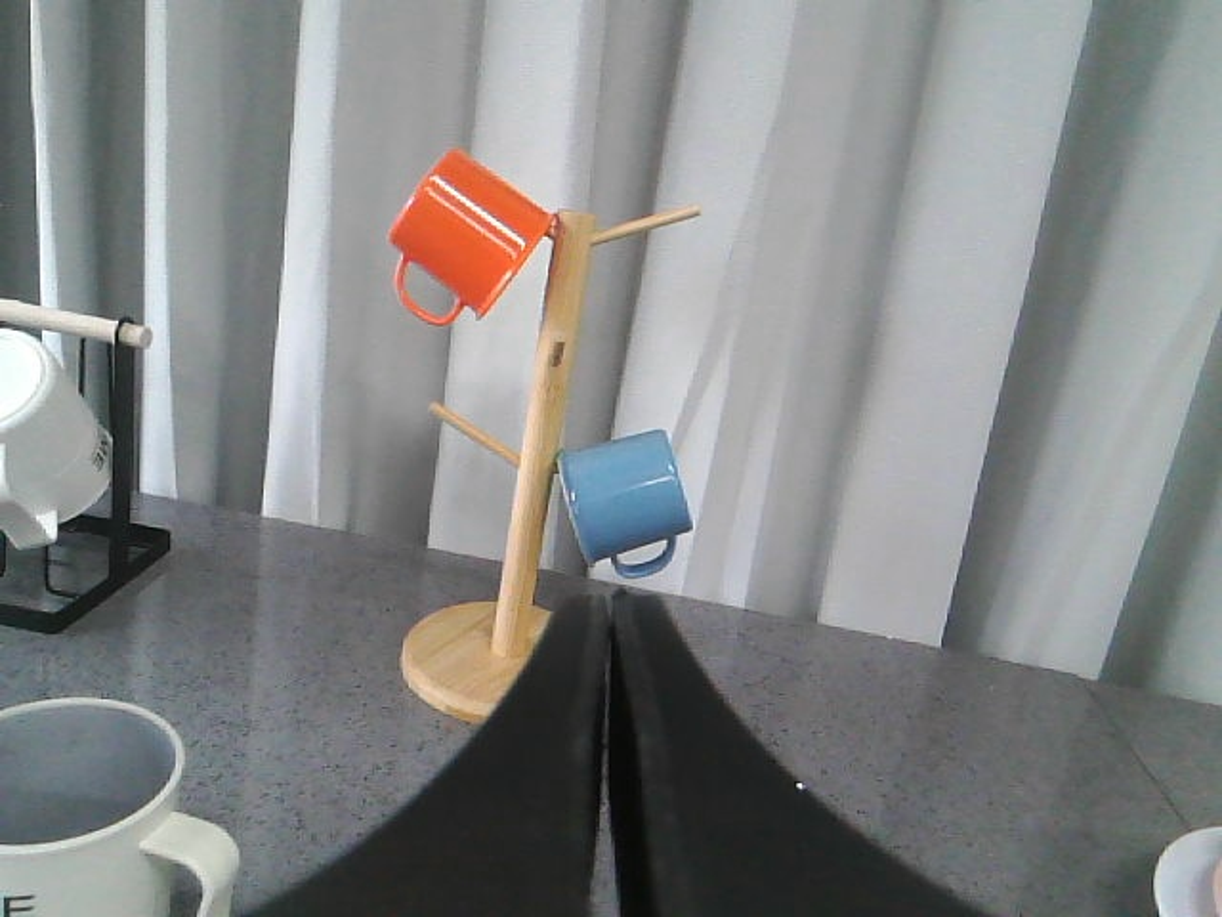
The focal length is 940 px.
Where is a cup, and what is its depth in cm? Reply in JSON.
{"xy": [625, 501], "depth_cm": 54.7}
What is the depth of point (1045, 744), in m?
0.626
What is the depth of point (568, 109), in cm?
62.4
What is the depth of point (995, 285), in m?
0.635
